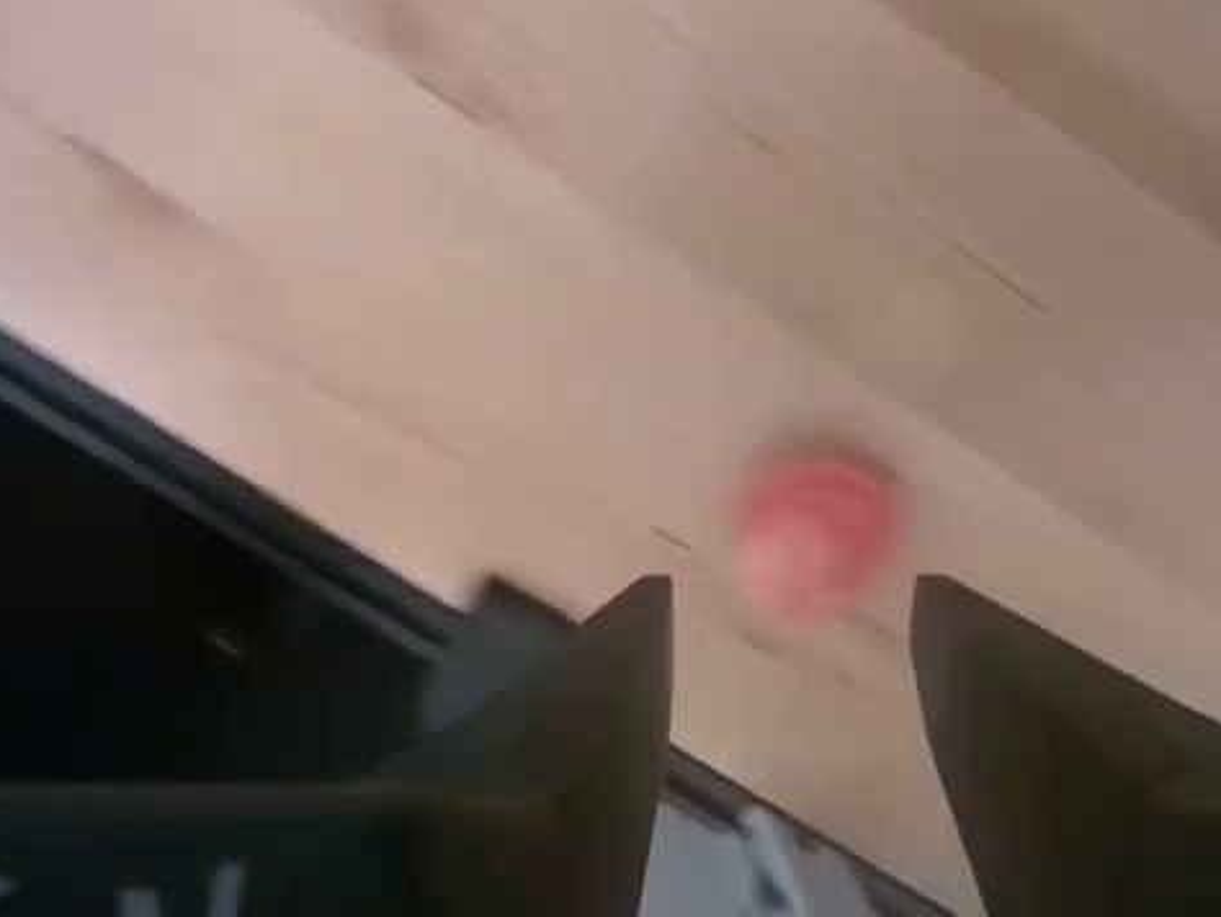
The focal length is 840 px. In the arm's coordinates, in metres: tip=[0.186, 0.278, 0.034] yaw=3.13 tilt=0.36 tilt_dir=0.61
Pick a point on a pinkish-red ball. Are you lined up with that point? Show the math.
Pinkish-red ball: at (817, 534)
Going straight down, the gripper lands at: (869, 414)
Gap right in the picture ~ -0.006 m
Gap up in the picture ~ -0.018 m
Picture right, in the arm's axes = (cos(yaw), sin(yaw)) = (cos(3.13), sin(3.13)) = (-1.000, 0.012)
Picture up, in the arm's axes = (-sin(yaw), cos(yaw)) = (-0.012, -1.000)
Move = gap right * picture right + gap up * picture up = -0.006 * (-1.000, 0.012) + (-0.018) * (-0.012, -1.000) = (0.006, 0.018) m
Goal = tip + move = (0.186, 0.278) + (0.006, 0.018) = (0.192, 0.296) m
Distance to move = sqrt(0.006**2 + 0.018**2) = 0.019 m
Lined up (within 0.02 m)? 0.019 < 0.02, so yes
